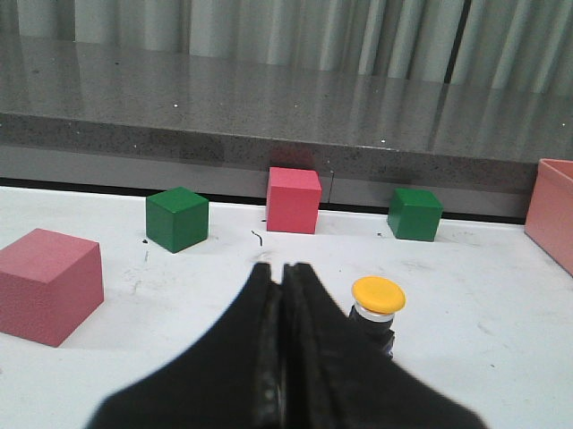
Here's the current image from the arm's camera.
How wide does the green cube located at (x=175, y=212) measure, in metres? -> About 0.064 metres.
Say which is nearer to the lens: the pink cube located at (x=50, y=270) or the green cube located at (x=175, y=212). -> The pink cube.
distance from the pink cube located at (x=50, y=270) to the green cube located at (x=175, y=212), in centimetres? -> About 14.0 centimetres.
